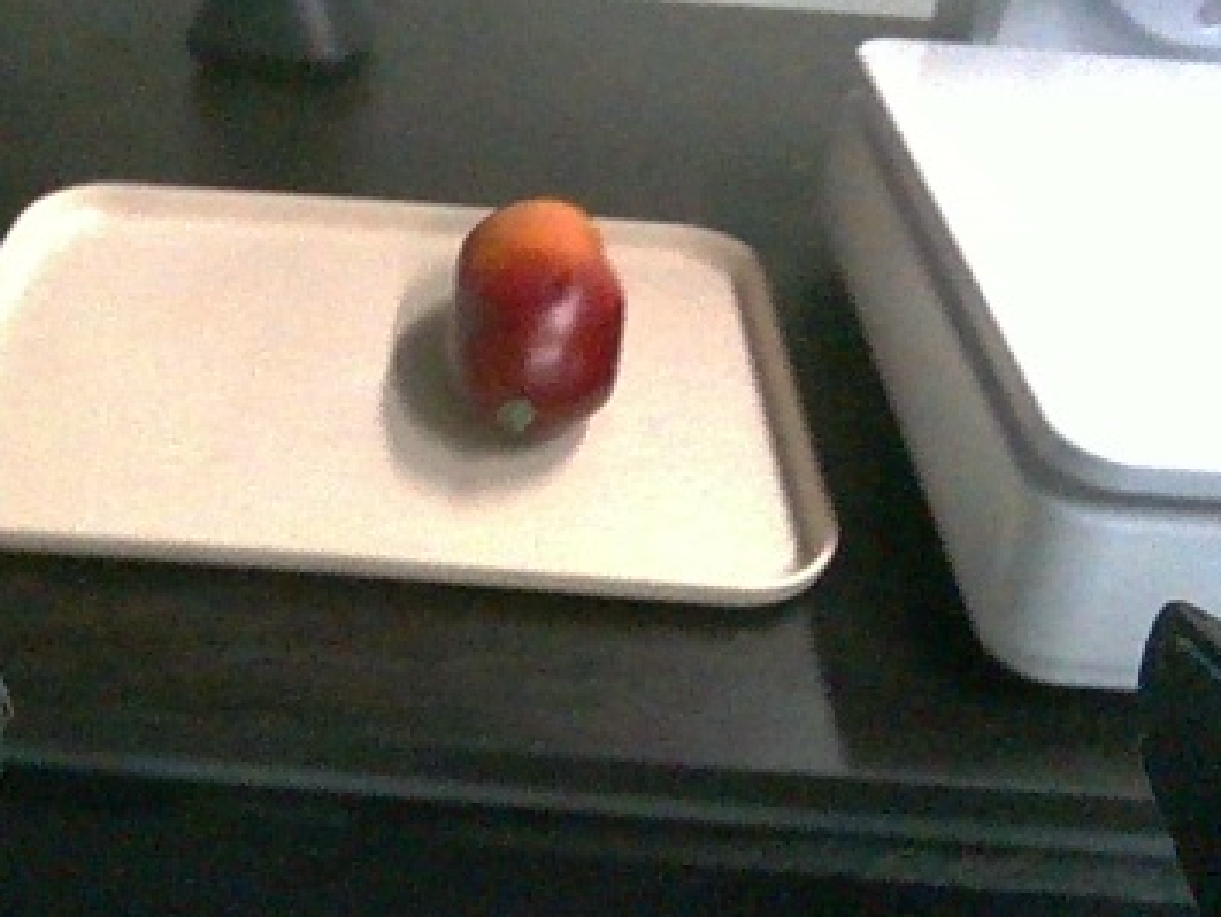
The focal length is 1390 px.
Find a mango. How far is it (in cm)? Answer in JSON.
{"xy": [536, 311], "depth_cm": 44.6}
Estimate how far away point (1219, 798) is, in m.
0.091
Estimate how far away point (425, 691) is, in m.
0.381
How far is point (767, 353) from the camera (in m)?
0.511
